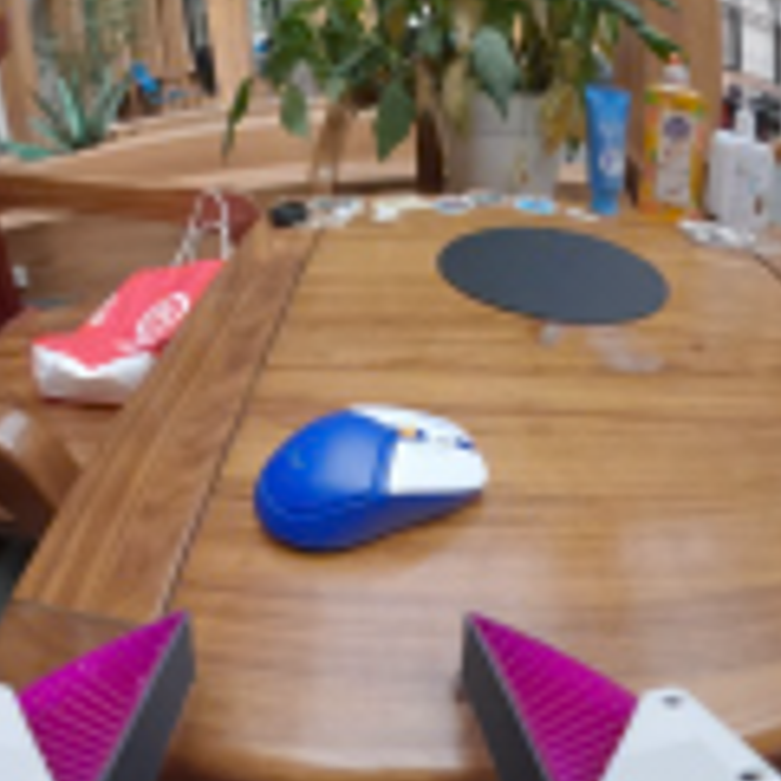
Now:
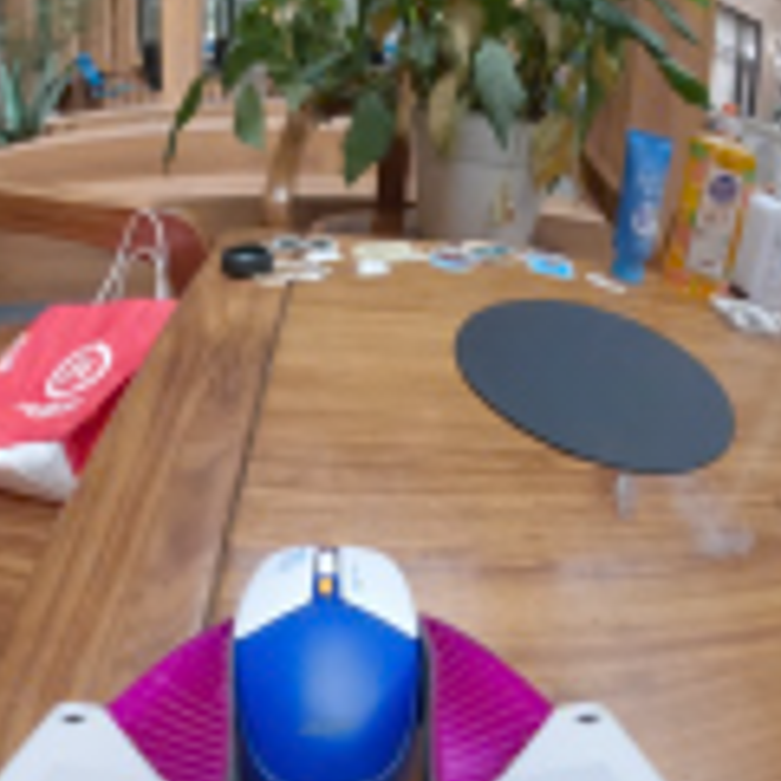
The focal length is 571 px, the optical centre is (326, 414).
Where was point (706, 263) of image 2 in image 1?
[671, 192]
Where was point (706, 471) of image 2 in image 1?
[631, 325]
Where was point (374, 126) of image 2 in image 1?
[397, 111]
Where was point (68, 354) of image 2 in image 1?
[153, 304]
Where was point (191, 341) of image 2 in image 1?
[245, 266]
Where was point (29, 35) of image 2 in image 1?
[80, 48]
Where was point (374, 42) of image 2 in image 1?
[394, 36]
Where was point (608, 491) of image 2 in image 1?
[535, 333]
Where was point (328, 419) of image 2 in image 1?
[339, 300]
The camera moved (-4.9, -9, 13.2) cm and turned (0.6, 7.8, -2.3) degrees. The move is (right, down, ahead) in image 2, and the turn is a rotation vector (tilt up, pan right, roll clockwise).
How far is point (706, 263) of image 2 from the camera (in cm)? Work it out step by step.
Same point in image 1: (671, 192)
Lens distortion: too large to triangulate
Depth by eye ~ 48.9 cm
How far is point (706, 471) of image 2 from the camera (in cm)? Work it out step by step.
Same point in image 1: (631, 325)
Lens distortion: too large to triangulate
Depth by eye ~ 28.3 cm
